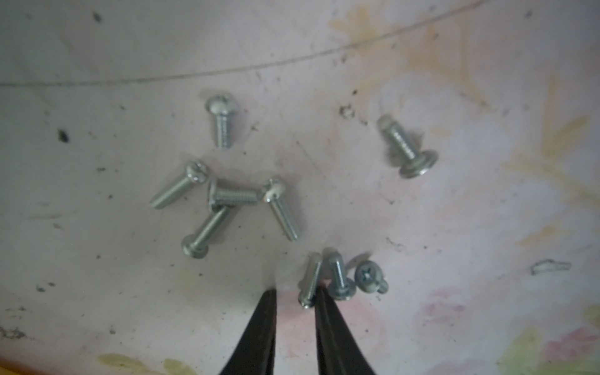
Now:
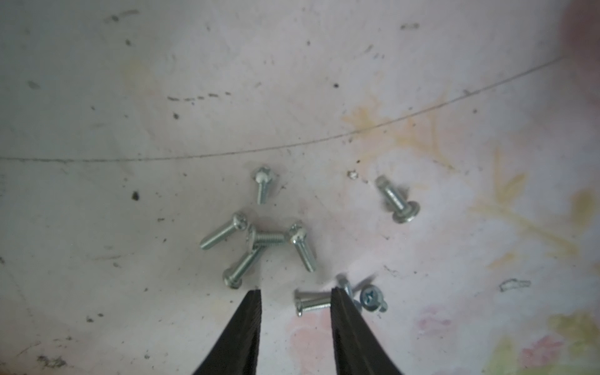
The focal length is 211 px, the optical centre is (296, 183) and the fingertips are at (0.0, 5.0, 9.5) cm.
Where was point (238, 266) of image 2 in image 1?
[201, 231]
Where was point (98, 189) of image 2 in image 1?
[12, 126]
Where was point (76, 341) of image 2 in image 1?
[30, 311]
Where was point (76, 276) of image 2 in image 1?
[12, 238]
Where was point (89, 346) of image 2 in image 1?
[47, 318]
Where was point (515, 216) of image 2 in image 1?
[564, 178]
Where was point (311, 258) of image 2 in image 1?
[292, 224]
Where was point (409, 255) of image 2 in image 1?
[419, 225]
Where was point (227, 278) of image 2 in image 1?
[188, 246]
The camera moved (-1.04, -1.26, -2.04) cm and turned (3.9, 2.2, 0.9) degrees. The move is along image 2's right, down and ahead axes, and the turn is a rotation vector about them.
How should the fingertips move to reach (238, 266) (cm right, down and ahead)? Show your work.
Match in image 1: (201, 231)
Lens distortion: small
Corrected for the turn = (201, 231) rotated by (-3.9, -2.2, -0.9) degrees = (190, 249)
Shift in x = 190 - 238 = -48 px
Pixels from centre = 190 - 296 = -106 px
Depth = (focal length · move right - pixels from centre · move ahead) / shift = (211 · (-1.04) - (-106) · (-2.04)) / (-48) = (-219.44 - 216.24) / (-48) = -435.68 / (-48) = 9.1 cm
Right of the camera ≈ -2.5 cm
Down from the camera ≈ 3.3 cm
From the fingertips = (right, down, depth) - fingertips = (-2.5, 3.3, 9.1) - (0.0, 5.0, 9.5) = (-2.5, -1.7, -0.4) cm
Between the fingers? maybe
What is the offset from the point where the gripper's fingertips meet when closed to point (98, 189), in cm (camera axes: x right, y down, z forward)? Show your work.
Match in image 1: (12, 126)
Lens distortion: small
Corrected for the turn = (12, 126) rotated by (-3.9, -2.2, -0.9) degrees = (-8, 143)
Shift in x = -8 - 98 = -106 px
Pixels from centre = -8 - 296 = -304 px
Depth = (focal length · move right - pixels from centre · move ahead) / shift = (211 · (-1.04) - (-304) · (-2.04)) / (-106) = (-219.44 - 620.16) / (-106) = -839.6 / (-106) = 7.9 cm
Right of the camera = (x - centre x) · depth / focal length = (98 - 296) · 7.9 / 211 = -7.4 cm
Down from the camera = (y - centre y) · depth / focal length = (189 - 183) · 7.9 / 211 = 0.2 cm
From the fingertips = (right, down, depth) - fingertips = (-7.4, 0.2, 7.9) - (0.0, 5.0, 9.5) = (-7.4, -4.8, -1.6) cm
Between the fingers? no
